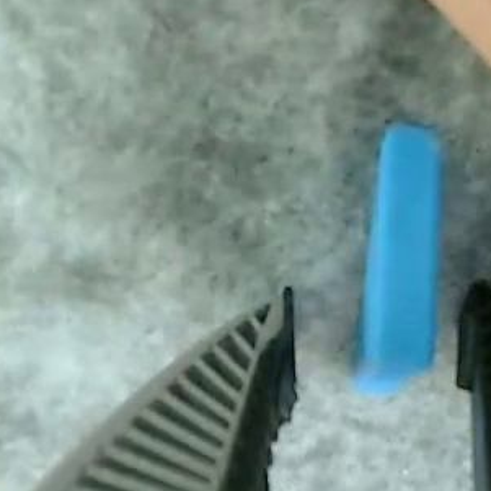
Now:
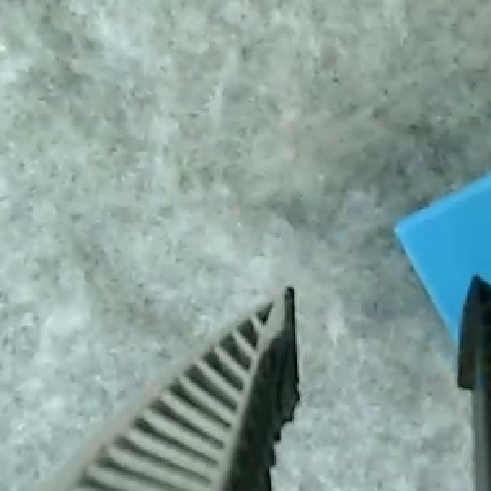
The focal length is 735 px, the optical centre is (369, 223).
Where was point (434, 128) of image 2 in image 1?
[224, 140]
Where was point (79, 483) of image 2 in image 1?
on the gripper
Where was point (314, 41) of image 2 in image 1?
[27, 59]
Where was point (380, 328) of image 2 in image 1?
hidden
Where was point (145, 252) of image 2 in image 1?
out of view
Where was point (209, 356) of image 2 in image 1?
on the gripper
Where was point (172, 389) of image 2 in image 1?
on the gripper
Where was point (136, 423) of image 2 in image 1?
on the gripper
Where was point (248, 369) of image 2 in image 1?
on the gripper
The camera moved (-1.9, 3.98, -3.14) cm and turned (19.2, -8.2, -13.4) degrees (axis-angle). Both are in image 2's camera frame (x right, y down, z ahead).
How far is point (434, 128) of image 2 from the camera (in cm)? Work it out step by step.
Match in image 1: (224, 140)
Lens distortion: small
Without the rotation = (224, 140) rotated by (-19.2, 8.2, 13.4) degrees = (324, 368)
Disparity in y = 368 - 128 = 240 px
Pixels from centre = 368 - 223 = 145 px
Depth = (focal length * move down - pixels from centre * move ahead) / disparity = (735 * 3.98 - 145 * (-3.14)) / 240 = (2925.3 - (-455.3)) / 240 = 3380.6 / 240 = 14.1 cm
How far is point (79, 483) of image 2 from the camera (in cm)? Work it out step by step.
Match in image 1: it moves with the camera, so can't triangulate
Estimated depth: about 8.5 cm
